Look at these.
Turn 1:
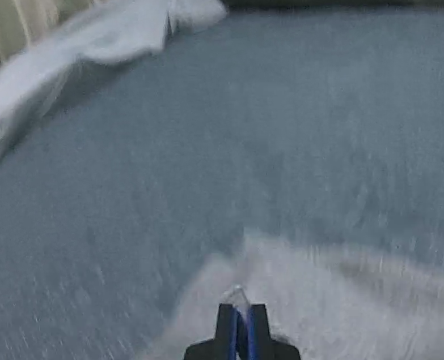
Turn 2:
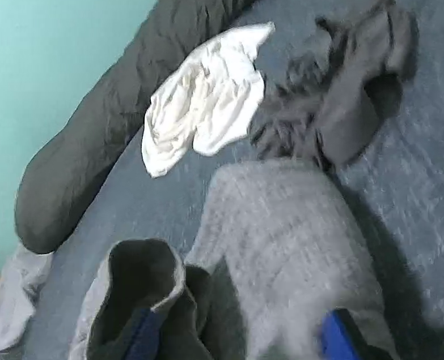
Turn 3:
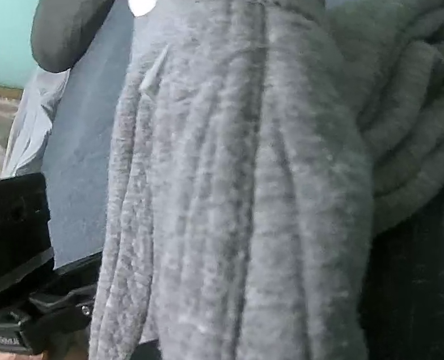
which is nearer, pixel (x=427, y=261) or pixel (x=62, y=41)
Pixel (x=427, y=261).

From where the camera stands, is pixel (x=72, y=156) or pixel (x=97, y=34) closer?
Pixel (x=72, y=156).

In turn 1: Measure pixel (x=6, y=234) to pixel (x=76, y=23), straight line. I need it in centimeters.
97.2cm.

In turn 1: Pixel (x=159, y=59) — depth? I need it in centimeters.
79.6cm.

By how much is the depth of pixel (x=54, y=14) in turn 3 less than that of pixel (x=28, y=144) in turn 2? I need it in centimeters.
23.6cm.

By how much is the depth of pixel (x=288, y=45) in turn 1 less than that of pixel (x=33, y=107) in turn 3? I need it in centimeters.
81.4cm.

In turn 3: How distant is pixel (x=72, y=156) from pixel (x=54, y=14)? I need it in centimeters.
63.4cm.

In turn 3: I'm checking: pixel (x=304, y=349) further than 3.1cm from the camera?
Yes.

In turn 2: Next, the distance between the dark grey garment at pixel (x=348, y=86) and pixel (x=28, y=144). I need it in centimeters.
136.7cm.

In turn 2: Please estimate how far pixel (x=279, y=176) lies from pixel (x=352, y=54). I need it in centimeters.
14.2cm.

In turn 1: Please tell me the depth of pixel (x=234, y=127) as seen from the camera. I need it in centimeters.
43.3cm.

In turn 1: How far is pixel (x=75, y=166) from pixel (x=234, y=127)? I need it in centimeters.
25.2cm.

